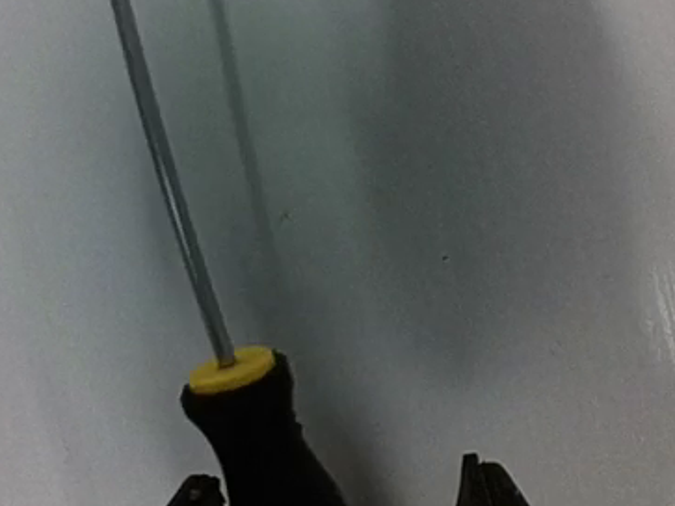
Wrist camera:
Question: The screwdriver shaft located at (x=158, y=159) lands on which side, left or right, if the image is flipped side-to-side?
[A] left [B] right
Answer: [B]

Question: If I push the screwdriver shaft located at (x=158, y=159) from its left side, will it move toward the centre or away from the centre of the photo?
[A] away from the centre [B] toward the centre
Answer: [B]

